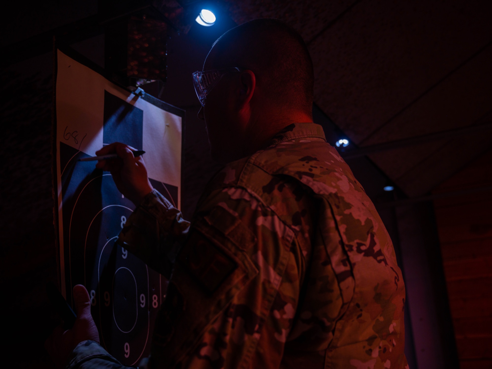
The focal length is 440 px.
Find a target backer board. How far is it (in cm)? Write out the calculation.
Location: (105, 204)
Opposite edges: (100, 69), (125, 364)
Apparent size = sqrt((125 - 100)^2 + (364 - 69)^2) = 296 px
Actual size ≈ 61.7 cm
Distance from the camera = focal length * actual size / apparent size = 440 * 61.7 / 296 = 91.7 cm
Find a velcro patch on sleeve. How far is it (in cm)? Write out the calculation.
Location: (205, 261)
Opposite edges: (187, 241), (223, 281)
Apparent size = sqrt((223 - 187)^2 + (281 - 241)^2) = 54 px
Actual size ≈ 7.2 cm
Distance from the camera = focal length * actual size / apparent size = 440 * 7.2 / 54 = 58.7 cm
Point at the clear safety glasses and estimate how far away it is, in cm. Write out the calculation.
Location: (208, 81)
Opposite edges: (195, 90), (239, 68)
Apparent size = sqrt((239 - 195)^2 + (90 - 68)^2) = 49 px
Actual size ≈ 9.7 cm
Distance from the camera = focal length * actual size / apparent size = 440 * 9.7 / 49 = 87.1 cm
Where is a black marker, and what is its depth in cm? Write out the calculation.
Location: (110, 156)
Opposite edges: (78, 160), (144, 152)
Apparent size = sqrt((144 - 78)^2 + (160 - 152)^2) = 66 px
Actual size ≈ 14.0 cm
Distance from the camera = focal length * actual size / apparent size = 440 * 14.0 / 66 = 93.3 cm
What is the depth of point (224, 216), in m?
0.60
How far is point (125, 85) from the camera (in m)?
1.02
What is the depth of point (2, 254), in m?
1.07
